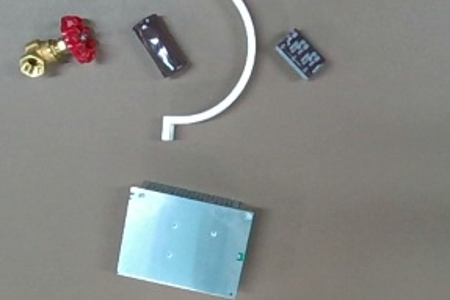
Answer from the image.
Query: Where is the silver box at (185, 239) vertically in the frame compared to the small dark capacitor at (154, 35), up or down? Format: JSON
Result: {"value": "down"}
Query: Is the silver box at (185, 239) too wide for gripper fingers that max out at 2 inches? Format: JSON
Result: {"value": true}
